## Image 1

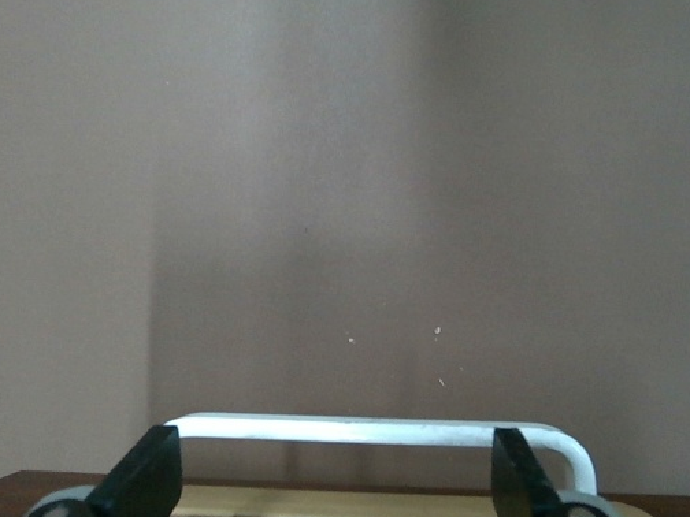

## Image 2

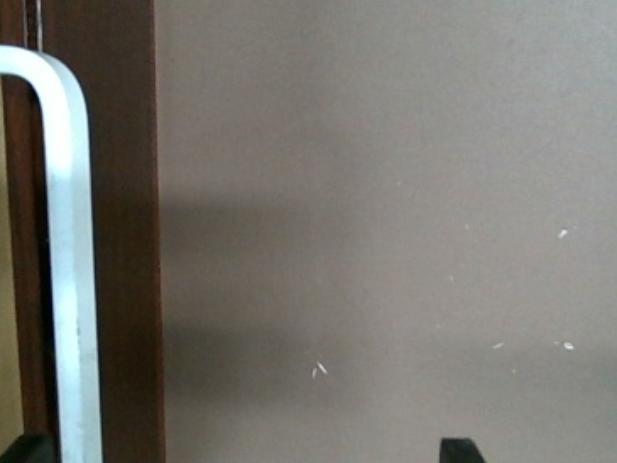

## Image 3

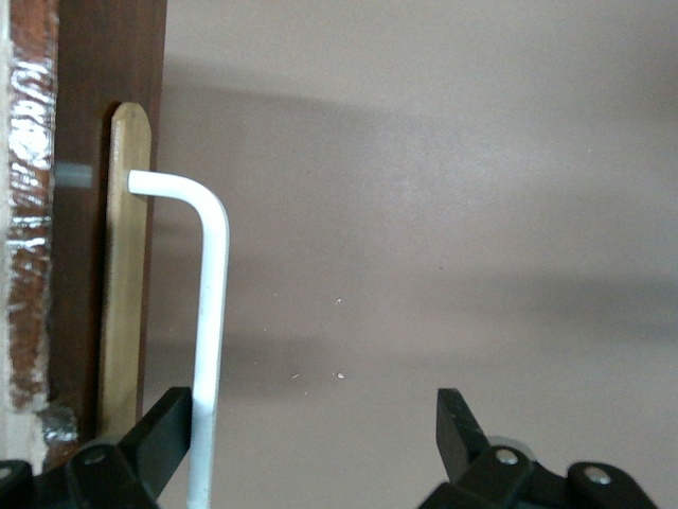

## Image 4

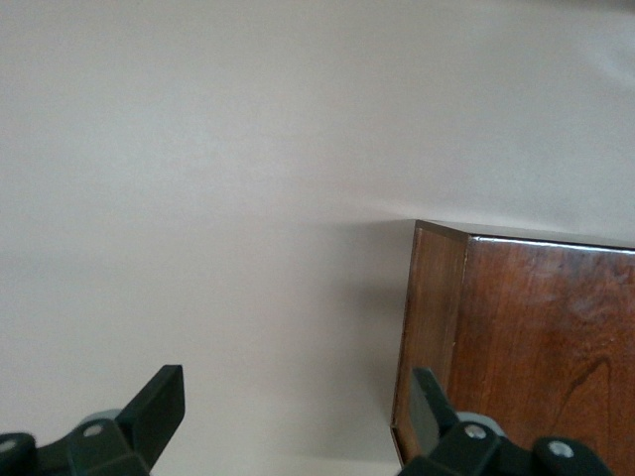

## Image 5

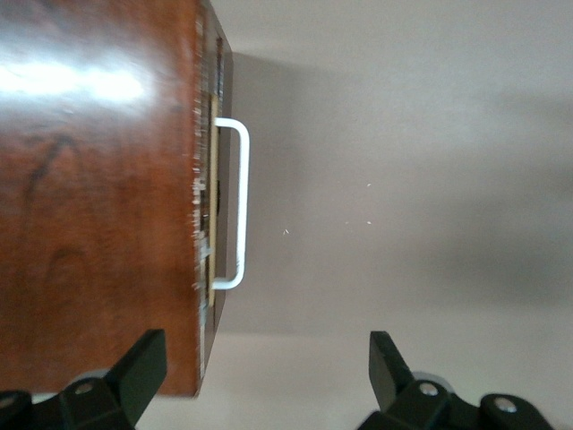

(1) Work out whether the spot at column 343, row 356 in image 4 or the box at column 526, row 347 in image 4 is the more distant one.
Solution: spot at column 343, row 356 in image 4
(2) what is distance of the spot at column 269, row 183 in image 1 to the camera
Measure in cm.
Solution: 35.4
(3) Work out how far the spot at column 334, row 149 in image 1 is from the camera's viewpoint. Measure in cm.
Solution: 34.9
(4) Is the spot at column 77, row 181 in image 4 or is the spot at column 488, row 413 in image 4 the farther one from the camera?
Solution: spot at column 77, row 181 in image 4
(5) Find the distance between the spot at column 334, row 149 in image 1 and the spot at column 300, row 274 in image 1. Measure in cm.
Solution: 8.5
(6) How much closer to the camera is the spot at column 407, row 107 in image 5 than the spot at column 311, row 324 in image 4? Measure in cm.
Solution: 13.4
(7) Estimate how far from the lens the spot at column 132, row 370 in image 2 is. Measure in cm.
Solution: 31.0
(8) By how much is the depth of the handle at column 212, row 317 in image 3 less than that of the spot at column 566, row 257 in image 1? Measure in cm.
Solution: 19.8
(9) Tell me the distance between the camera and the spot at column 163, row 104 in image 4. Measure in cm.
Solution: 56.8
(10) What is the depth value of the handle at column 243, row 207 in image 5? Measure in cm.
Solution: 33.5
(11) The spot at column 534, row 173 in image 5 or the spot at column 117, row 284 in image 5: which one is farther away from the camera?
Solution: spot at column 534, row 173 in image 5
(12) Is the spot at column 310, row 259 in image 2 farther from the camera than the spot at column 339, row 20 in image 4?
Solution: No
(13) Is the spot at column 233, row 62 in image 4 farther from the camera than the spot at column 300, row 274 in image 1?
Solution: Yes
